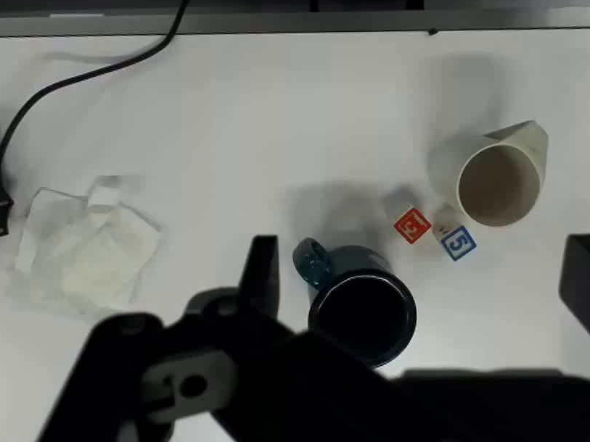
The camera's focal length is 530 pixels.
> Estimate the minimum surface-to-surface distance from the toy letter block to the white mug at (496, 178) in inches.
1.1 inches
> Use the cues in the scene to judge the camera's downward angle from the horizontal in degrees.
74°
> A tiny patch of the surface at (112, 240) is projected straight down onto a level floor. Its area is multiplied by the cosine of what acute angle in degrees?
3°
